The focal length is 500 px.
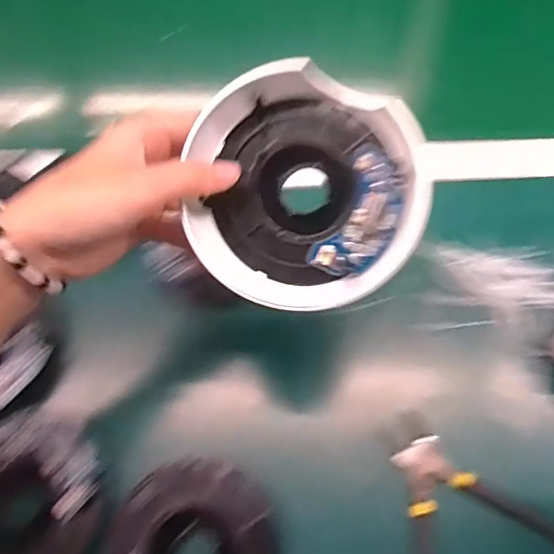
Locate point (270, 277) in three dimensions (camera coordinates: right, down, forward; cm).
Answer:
(-0.3, -0.3, 25.8)

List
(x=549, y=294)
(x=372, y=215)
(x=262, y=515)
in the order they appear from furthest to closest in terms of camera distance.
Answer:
(x=549, y=294)
(x=262, y=515)
(x=372, y=215)

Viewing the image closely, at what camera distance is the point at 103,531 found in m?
0.349

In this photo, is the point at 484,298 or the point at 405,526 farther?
the point at 484,298

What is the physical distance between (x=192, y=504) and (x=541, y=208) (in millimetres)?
399

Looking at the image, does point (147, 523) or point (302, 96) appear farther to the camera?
point (147, 523)

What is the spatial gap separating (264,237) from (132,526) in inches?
8.27

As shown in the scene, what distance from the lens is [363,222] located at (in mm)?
245

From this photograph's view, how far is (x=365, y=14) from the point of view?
892 millimetres

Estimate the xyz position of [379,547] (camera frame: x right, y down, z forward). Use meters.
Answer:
(0.066, 0.162, 0.347)

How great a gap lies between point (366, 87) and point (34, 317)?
2.708ft

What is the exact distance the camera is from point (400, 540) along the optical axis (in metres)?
0.346

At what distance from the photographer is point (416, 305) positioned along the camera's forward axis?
40.1 centimetres

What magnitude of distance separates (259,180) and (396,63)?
32.82 inches

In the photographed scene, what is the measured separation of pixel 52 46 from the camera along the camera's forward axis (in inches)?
39.45

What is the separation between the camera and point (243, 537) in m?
0.339

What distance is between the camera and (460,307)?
1.311 ft

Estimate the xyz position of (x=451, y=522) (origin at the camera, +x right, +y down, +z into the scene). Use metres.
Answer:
(0.111, 0.149, 0.346)

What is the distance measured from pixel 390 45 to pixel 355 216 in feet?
2.739

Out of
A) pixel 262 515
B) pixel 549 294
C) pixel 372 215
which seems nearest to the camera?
pixel 372 215

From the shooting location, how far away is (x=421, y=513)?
1.139ft

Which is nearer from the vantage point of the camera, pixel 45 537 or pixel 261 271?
pixel 261 271

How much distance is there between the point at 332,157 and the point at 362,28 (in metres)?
0.799
